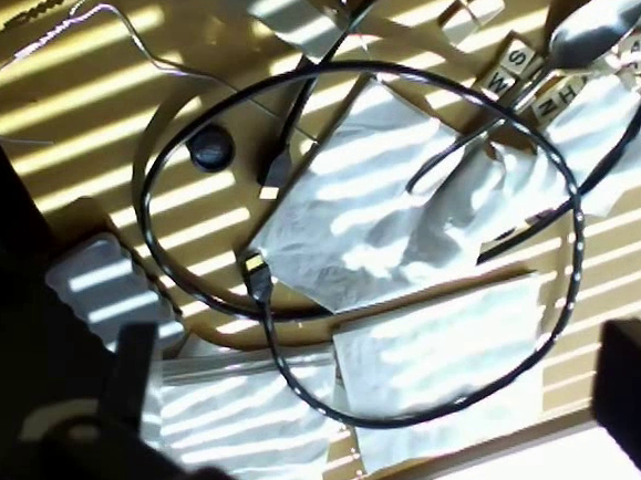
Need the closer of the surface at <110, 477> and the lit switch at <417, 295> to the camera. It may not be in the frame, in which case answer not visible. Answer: not visible
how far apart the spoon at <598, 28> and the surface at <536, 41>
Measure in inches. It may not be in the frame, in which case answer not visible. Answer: 1.5
